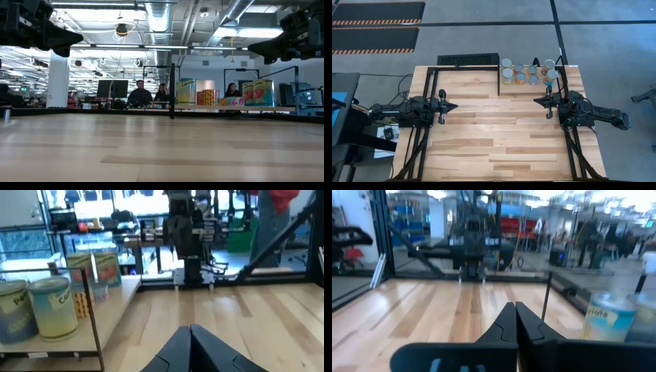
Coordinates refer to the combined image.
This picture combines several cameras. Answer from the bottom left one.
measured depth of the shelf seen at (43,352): 39 centimeters
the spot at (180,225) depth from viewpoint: 57 centimeters
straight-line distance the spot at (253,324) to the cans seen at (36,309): 42 centimeters
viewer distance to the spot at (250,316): 55 centimeters
